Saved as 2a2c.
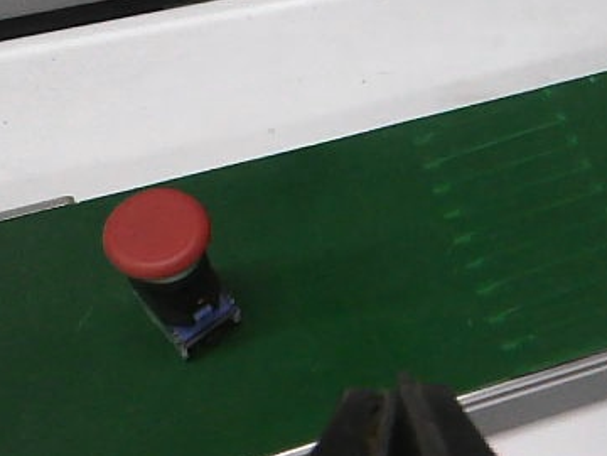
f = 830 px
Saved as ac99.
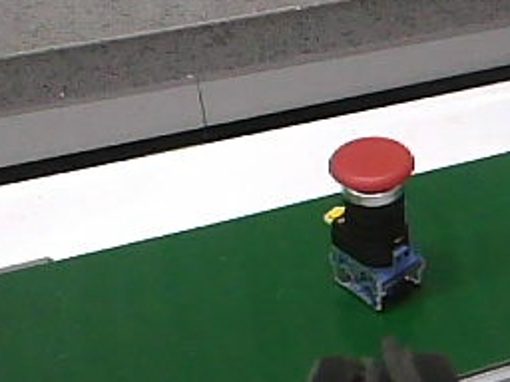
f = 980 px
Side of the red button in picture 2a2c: left.
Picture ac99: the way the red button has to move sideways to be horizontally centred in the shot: left.
